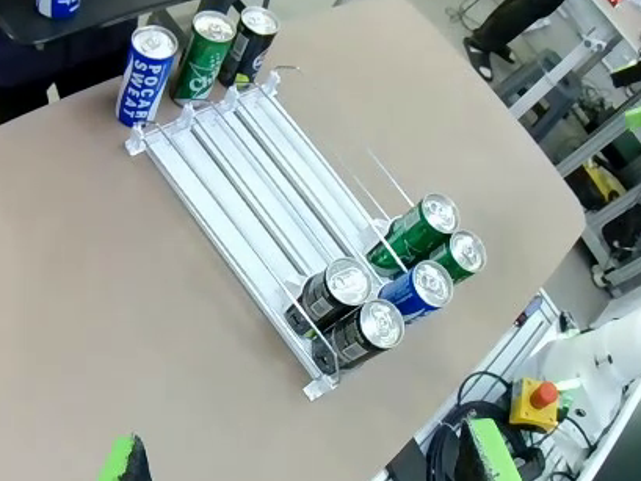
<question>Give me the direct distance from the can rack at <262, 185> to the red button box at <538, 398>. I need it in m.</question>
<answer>approx. 0.561 metres</answer>
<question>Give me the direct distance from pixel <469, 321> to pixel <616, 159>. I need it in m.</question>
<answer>approx. 2.138 metres</answer>
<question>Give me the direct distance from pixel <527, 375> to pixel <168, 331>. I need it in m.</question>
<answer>approx. 0.691 metres</answer>
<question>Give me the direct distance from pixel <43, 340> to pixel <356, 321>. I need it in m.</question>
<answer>approx. 0.318 metres</answer>
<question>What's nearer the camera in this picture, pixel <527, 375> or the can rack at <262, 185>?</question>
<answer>the can rack at <262, 185></answer>
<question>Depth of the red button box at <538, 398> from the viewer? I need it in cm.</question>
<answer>approx. 86.1 centimetres</answer>
